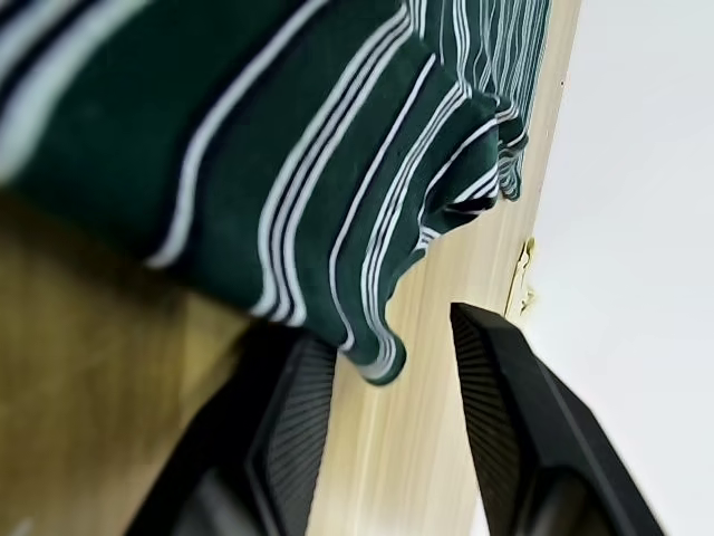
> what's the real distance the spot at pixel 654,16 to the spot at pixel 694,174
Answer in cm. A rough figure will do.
26 centimetres
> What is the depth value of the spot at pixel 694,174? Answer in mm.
513 millimetres
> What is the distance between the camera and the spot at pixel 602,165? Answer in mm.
566 millimetres
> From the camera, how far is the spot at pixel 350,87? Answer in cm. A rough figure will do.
8 centimetres
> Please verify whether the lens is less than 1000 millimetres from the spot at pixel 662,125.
Yes
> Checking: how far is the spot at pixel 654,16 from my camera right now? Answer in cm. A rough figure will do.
52 centimetres
